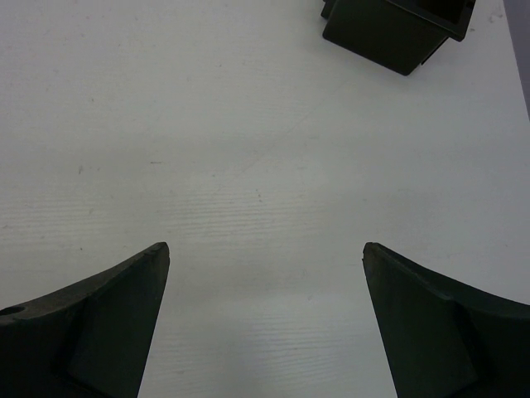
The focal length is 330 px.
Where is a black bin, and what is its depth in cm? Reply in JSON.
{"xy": [396, 33], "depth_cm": 29.9}
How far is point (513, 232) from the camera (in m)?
0.314
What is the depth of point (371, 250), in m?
0.141
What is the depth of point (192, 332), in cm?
26.0
